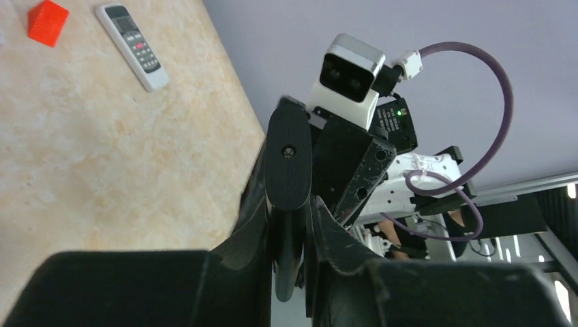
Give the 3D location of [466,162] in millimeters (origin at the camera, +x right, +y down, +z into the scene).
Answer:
(485, -3, 822)

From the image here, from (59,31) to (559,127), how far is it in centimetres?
102.5

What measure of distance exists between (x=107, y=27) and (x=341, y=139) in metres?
0.408

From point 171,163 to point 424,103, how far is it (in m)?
0.639

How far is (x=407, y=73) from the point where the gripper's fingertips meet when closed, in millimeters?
147

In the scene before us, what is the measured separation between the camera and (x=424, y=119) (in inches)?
31.23

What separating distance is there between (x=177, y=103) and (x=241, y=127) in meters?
0.217

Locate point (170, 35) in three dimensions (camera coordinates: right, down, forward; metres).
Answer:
(-0.240, -0.248, 0.568)

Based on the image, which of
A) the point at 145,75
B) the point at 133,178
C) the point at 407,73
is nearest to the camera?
the point at 407,73

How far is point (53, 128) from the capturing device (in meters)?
0.329

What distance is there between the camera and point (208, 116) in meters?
0.616

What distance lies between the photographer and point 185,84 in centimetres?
57.2

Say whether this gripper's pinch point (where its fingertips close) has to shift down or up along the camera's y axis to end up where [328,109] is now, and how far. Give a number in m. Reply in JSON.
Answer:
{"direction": "up", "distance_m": 0.064}

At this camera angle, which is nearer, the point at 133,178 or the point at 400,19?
the point at 133,178

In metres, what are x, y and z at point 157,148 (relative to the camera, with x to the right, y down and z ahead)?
(-0.216, -0.024, 0.464)

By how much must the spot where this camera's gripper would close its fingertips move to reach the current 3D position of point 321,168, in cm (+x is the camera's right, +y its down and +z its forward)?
(2.2, -1.5, 8.3)

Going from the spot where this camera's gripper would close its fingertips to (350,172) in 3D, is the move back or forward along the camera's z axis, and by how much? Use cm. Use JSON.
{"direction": "forward", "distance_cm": 7.8}

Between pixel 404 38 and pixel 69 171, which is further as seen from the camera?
pixel 404 38

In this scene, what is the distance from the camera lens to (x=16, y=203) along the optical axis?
282 mm

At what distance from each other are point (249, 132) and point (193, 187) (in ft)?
0.930

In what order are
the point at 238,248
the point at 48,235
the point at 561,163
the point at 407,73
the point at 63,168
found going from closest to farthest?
the point at 238,248 → the point at 407,73 → the point at 48,235 → the point at 63,168 → the point at 561,163

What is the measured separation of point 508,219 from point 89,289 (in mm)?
1131

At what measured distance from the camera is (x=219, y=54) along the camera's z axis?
729 millimetres

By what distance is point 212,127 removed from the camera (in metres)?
0.620

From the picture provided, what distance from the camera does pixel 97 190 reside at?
0.357 meters

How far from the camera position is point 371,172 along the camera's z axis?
0.225m
